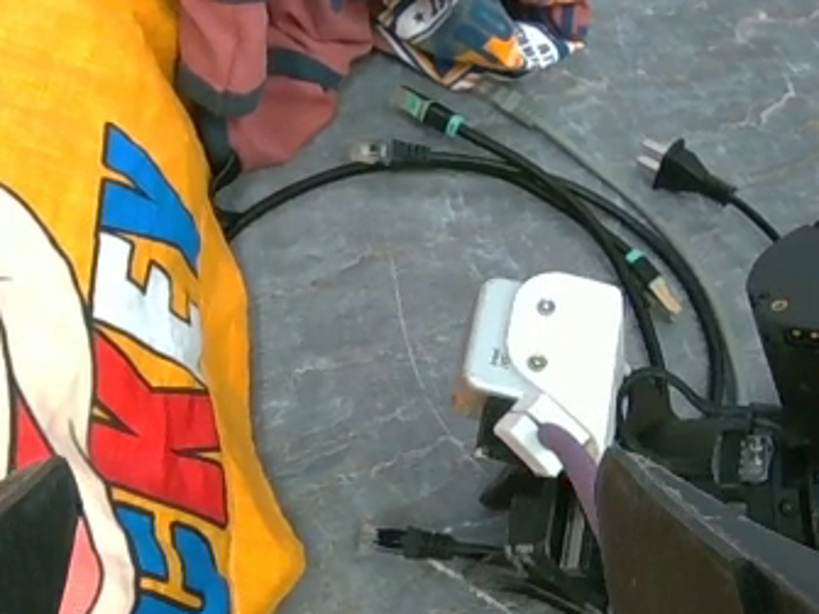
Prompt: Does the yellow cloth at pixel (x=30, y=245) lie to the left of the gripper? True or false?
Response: true

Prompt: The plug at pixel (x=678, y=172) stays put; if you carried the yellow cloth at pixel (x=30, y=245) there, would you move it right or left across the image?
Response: right

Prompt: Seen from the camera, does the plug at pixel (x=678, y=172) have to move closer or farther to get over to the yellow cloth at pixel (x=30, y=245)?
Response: closer

